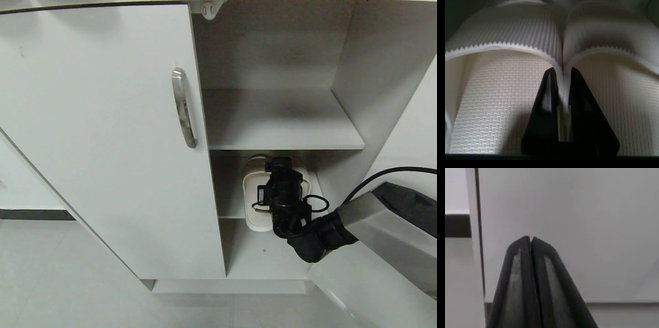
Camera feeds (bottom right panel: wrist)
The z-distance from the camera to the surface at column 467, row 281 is 74.3 cm.
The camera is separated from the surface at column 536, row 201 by 39.9 cm.
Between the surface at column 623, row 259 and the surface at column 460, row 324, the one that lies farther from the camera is the surface at column 460, row 324.
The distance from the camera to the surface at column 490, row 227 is 42.1 cm.
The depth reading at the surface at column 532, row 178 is 37.3 cm.
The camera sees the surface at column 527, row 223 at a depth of 42.5 cm.
